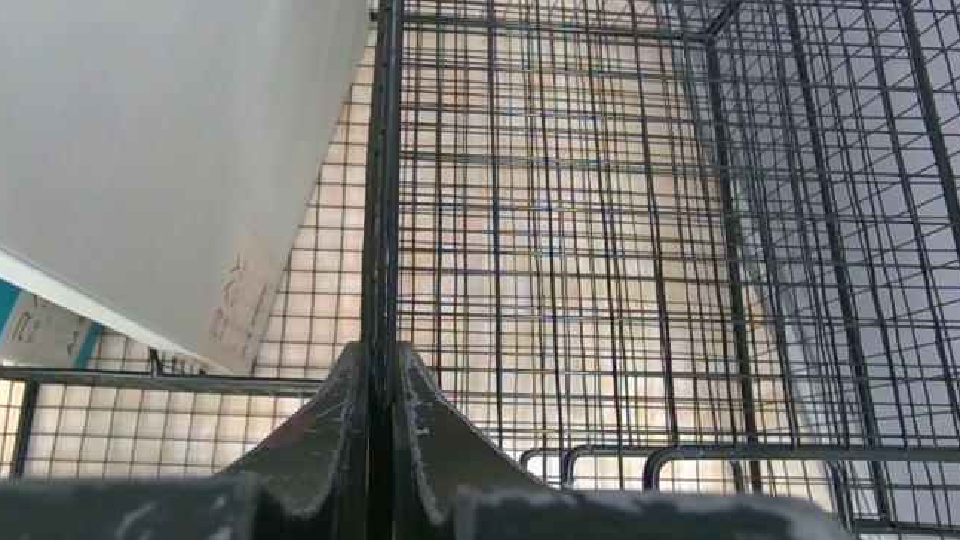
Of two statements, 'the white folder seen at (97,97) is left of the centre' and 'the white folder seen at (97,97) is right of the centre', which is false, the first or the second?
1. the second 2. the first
1

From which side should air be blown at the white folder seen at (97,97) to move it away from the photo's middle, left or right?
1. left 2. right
2

